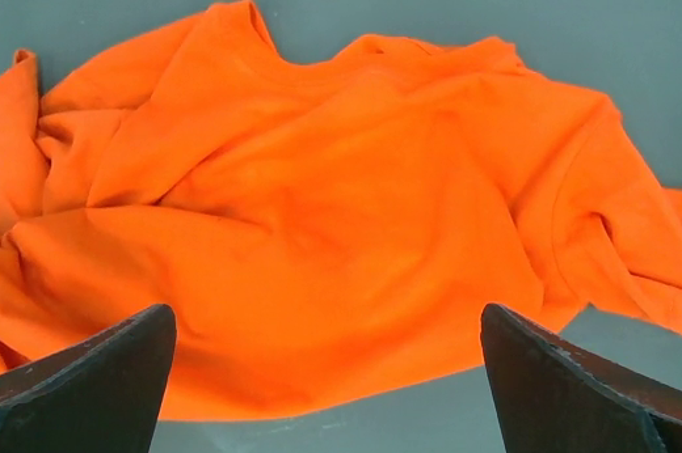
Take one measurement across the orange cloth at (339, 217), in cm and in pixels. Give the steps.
Real size ~ 21.9 cm
Opposite edges: (339, 53), (339, 402)
Apparent size = 402 - 53 = 349 px
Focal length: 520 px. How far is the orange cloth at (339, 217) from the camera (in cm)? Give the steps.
Depth = focal length * real size / apparent size = 520 * 21.9 / 349 = 32.6 cm
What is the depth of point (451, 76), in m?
0.319
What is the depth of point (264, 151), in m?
0.317
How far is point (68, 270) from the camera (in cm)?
29.4
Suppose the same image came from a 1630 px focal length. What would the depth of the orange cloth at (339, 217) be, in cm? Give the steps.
Depth = focal length * real size / apparent size = 1630 * 21.9 / 349 = 102.3 cm
